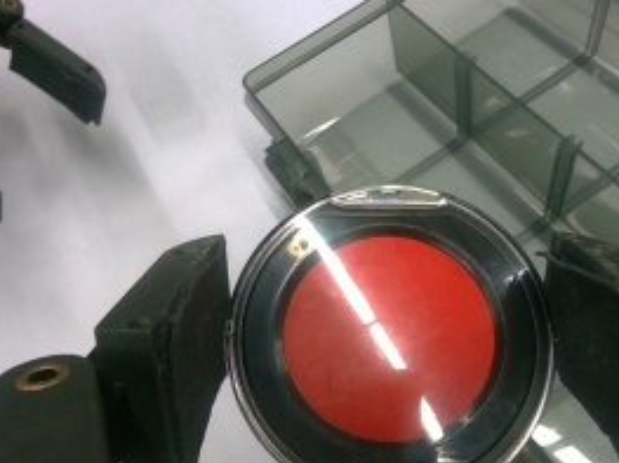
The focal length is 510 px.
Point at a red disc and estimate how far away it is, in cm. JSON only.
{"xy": [389, 327], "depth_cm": 8.9}
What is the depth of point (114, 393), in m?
0.07
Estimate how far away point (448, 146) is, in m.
0.20
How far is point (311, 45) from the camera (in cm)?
18.9
